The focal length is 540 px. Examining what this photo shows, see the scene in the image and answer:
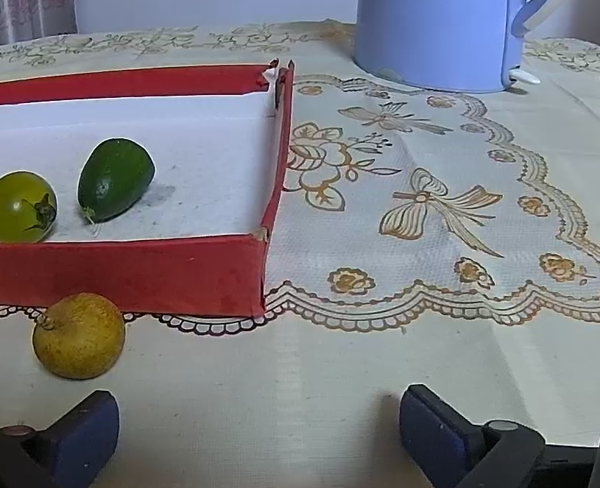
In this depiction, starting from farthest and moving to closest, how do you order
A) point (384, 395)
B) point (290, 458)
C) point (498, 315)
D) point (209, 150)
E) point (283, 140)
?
1. point (209, 150)
2. point (283, 140)
3. point (498, 315)
4. point (384, 395)
5. point (290, 458)

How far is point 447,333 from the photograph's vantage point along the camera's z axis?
0.628 ft

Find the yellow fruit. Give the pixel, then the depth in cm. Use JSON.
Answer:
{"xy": [79, 334], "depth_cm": 15.7}

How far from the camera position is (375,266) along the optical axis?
22.4 centimetres

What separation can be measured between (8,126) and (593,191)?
374 millimetres

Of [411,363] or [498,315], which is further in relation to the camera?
[498,315]

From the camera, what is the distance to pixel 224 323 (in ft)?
0.632

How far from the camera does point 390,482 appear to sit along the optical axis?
0.140 metres

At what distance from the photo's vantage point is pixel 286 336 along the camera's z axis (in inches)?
7.40

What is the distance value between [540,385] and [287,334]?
0.090 meters

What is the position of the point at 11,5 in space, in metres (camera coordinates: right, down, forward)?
(-0.670, -0.576, 1.089)

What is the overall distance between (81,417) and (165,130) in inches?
9.47

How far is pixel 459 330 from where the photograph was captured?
19.3 cm

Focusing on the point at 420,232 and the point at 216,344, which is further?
the point at 420,232

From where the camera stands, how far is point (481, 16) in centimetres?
39.8

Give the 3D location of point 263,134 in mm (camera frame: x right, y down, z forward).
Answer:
(-21, -64, 316)

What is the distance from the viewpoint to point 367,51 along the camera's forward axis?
0.453m

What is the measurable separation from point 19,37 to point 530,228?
1284mm
